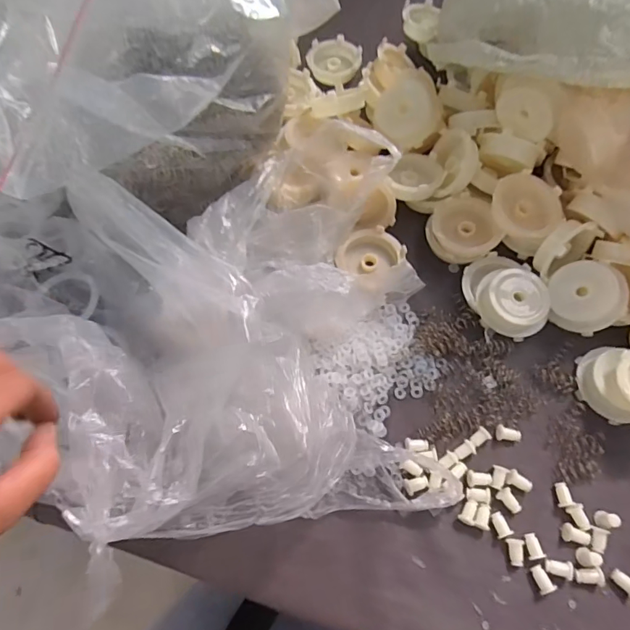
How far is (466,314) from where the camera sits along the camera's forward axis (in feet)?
1.23

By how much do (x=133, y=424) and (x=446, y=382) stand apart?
8.95 inches

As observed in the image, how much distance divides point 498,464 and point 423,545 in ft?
0.27

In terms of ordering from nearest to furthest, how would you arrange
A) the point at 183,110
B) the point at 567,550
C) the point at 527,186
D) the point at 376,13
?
the point at 183,110
the point at 567,550
the point at 527,186
the point at 376,13

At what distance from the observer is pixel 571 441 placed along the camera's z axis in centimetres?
33.4

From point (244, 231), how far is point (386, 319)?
0.438ft

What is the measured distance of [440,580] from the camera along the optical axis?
1.002ft

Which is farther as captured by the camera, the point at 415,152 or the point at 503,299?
the point at 415,152

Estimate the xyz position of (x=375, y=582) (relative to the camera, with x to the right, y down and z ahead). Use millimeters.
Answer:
(40, 178, 302)

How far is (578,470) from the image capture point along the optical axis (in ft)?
1.08

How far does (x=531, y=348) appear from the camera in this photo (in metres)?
0.36

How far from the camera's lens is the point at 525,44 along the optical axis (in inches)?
13.15

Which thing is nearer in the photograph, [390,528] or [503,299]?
[390,528]

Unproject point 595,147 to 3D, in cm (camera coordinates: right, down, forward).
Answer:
(19.6, -11.7, 31.7)

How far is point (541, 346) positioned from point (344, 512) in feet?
0.66

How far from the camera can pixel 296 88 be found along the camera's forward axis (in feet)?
1.51

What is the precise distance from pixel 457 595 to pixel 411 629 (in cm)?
3.8

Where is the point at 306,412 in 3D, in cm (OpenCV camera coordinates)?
(-0.5, 6.0, 27.6)

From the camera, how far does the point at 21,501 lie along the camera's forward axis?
207 mm

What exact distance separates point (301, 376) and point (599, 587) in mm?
243

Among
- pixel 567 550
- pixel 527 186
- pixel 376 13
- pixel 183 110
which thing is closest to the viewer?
pixel 183 110

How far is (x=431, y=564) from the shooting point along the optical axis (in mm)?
309

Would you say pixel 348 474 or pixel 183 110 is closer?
pixel 183 110
